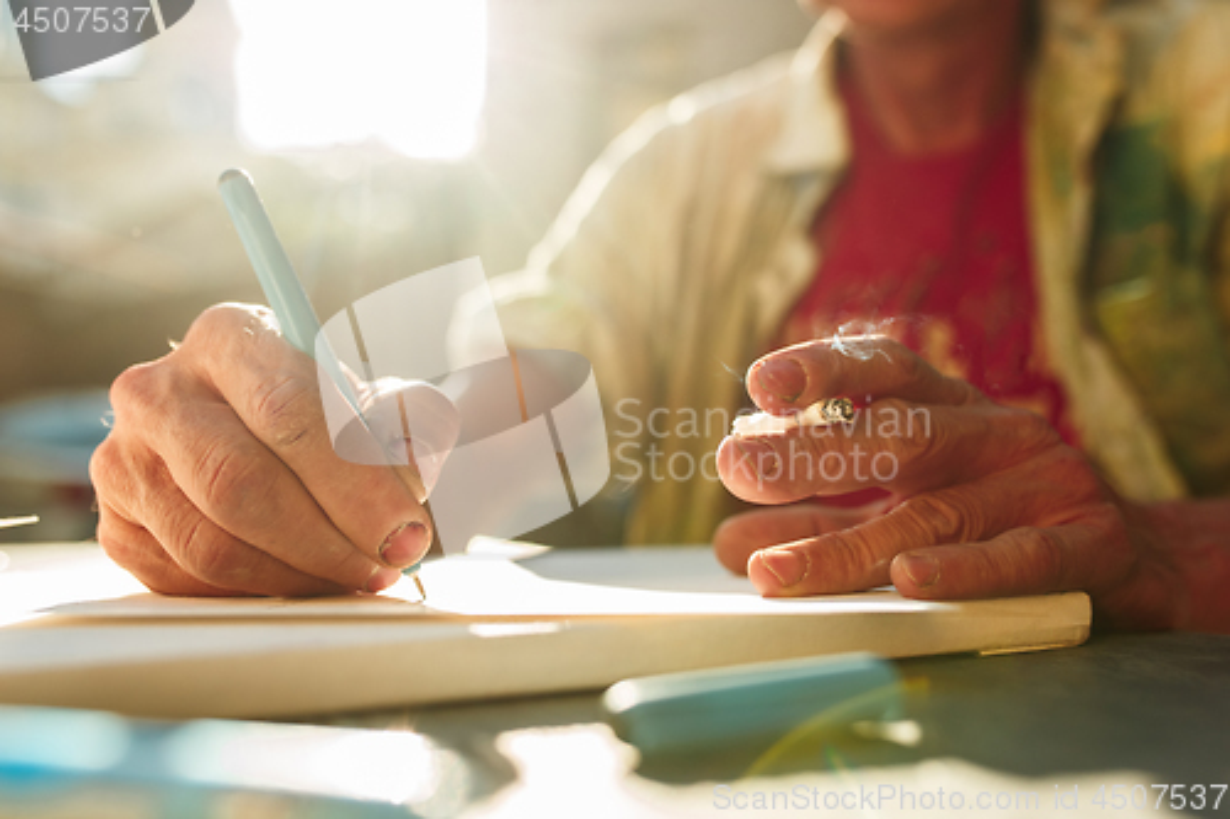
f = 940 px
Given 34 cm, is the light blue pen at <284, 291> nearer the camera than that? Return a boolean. true
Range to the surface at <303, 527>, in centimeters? about 24.7 cm
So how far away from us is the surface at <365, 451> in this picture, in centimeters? about 25.2 cm
